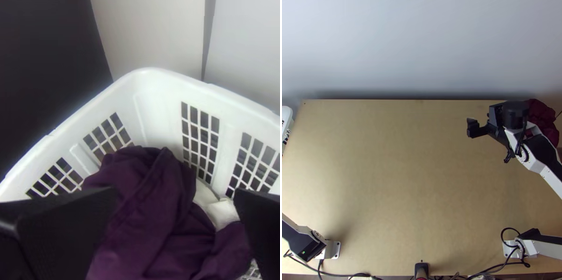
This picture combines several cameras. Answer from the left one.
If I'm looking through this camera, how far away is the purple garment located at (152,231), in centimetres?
It's about 27 cm away.
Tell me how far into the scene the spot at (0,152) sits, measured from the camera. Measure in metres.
0.78 m from the camera.
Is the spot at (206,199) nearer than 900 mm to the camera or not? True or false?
True.
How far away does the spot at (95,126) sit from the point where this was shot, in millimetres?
About 383 mm from the camera.
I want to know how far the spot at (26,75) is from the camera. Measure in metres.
0.73 m.
